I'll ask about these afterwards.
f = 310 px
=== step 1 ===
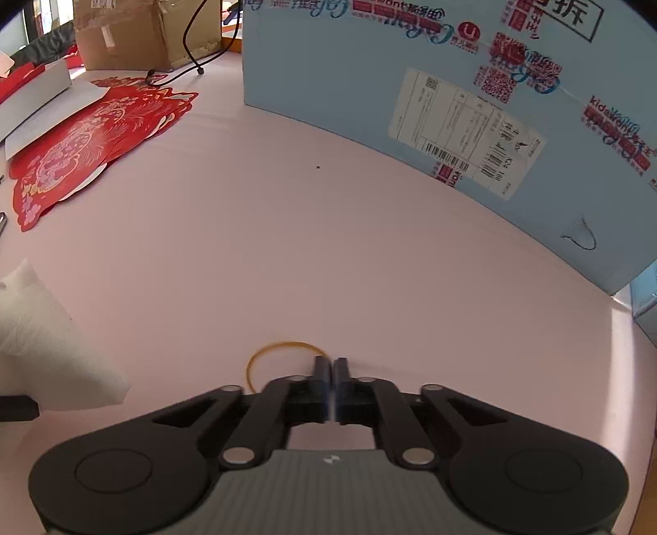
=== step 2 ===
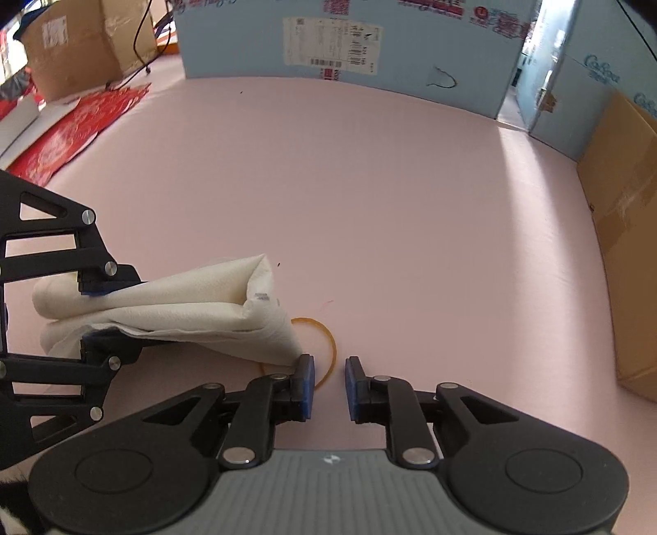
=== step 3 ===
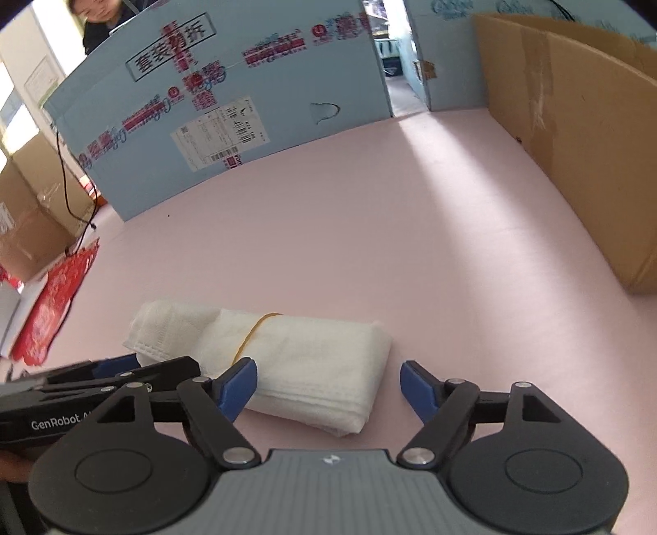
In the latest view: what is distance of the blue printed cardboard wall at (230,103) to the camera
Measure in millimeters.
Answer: 325 millimeters
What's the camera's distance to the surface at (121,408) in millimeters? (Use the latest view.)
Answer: 69 millimeters
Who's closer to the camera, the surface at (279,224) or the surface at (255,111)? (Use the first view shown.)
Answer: The surface at (279,224)
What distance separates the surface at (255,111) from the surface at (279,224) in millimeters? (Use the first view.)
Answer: 182 millimeters
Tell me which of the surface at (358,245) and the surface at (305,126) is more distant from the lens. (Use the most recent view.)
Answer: The surface at (305,126)
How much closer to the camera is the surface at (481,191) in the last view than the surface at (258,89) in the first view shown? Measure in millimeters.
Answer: 46 millimeters
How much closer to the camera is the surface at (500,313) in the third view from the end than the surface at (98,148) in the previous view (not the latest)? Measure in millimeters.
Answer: 75 millimeters
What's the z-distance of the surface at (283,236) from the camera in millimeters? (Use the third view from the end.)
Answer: 210 millimeters
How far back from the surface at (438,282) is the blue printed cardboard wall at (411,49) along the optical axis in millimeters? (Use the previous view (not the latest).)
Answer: 79 millimeters
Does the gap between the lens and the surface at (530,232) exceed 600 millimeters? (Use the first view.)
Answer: Nope
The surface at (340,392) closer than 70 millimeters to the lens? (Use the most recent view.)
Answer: Nope
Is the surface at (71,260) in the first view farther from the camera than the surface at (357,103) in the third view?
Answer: Nope
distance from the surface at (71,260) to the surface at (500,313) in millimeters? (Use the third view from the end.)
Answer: 333 millimeters
